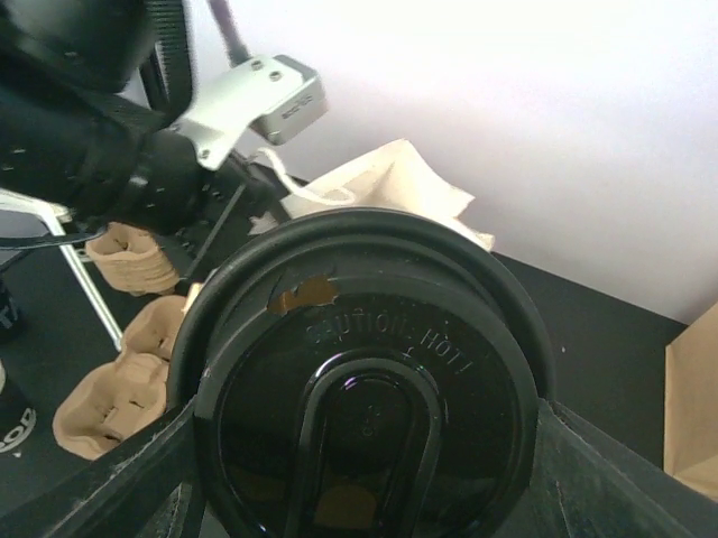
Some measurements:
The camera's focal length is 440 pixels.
- line length the small black-lidded takeout coffee cup at 370,359 to pixel 71,166: 17.1 cm
- pixel 650,371/the small black-lidded takeout coffee cup at 370,359 farther from lens: pixel 650,371
- lens-to-pixel 71,166 distance: 18.3 cm
- depth to pixel 117,48: 16.2 cm
- pixel 260,493 depth value: 8.6 cm
